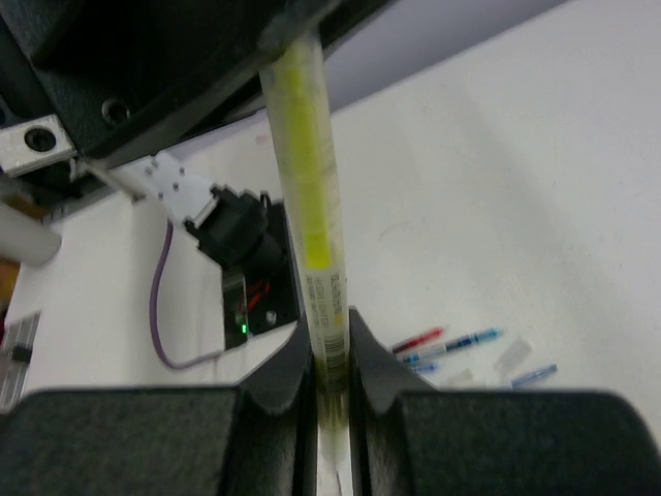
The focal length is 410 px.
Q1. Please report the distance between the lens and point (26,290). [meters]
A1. approximately 0.777 meters

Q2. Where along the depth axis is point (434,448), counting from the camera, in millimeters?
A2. approximately 31 millimeters

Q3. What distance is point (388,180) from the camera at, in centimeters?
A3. approximately 56.2 centimeters

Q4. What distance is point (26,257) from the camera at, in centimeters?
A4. approximately 75.9 centimeters

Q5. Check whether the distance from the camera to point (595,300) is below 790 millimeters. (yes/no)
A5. yes

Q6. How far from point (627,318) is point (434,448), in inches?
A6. approximately 17.0 inches

